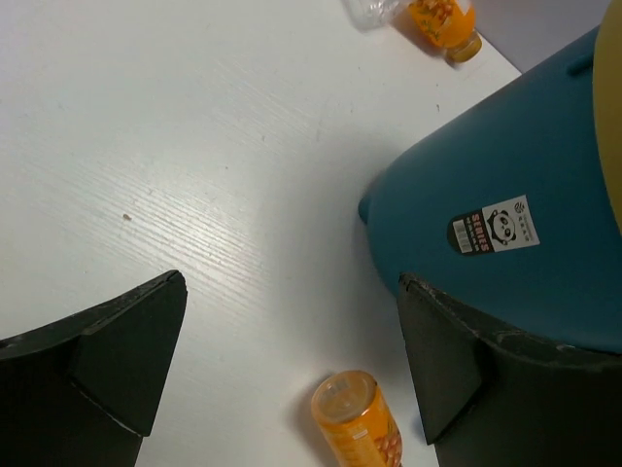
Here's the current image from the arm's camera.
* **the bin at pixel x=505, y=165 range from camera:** 23.2 centimeters
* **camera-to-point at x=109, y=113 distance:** 33.1 centimeters
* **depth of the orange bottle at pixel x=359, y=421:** 30.8 centimeters
